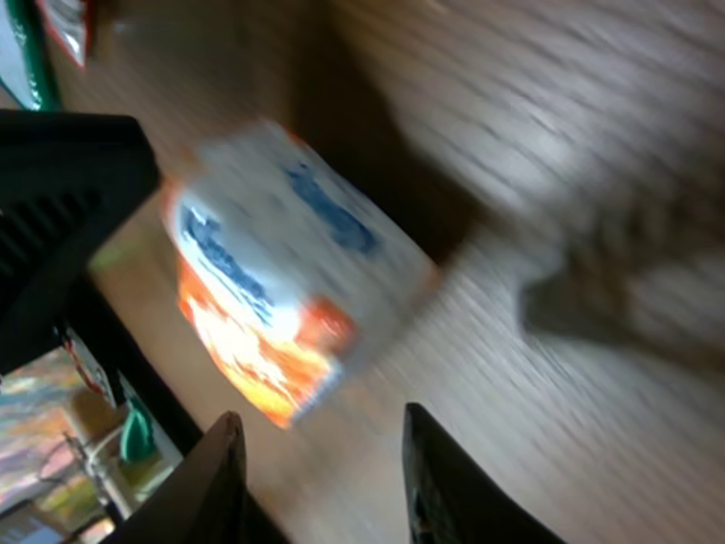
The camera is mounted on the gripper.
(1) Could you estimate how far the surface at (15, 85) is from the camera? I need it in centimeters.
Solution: Its depth is about 22.4 cm.
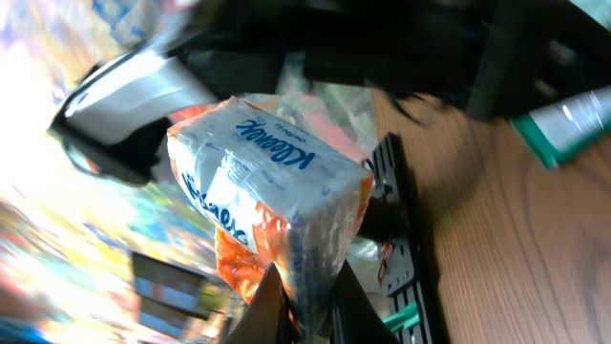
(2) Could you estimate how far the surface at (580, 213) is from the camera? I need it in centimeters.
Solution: Its depth is about 25.0 cm.
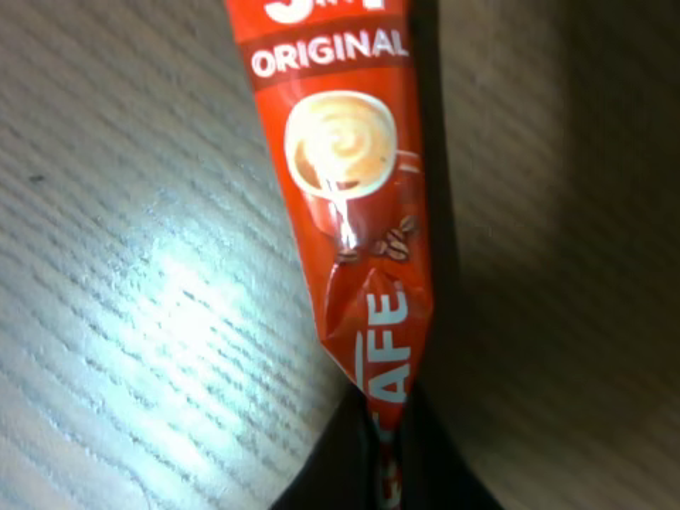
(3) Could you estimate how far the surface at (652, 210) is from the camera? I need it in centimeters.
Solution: Its depth is about 8.5 cm.
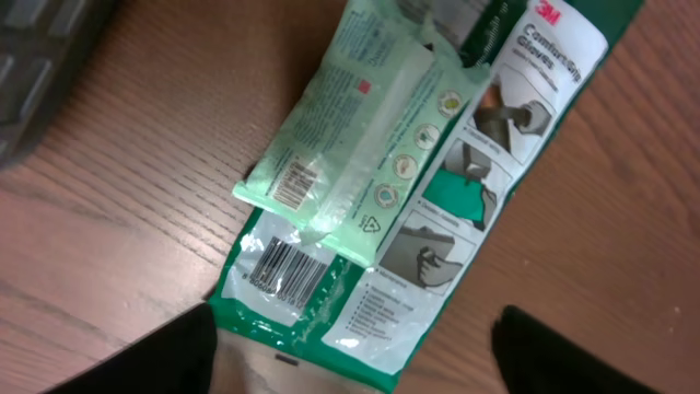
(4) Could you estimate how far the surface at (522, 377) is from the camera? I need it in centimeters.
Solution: Its depth is about 8.1 cm.
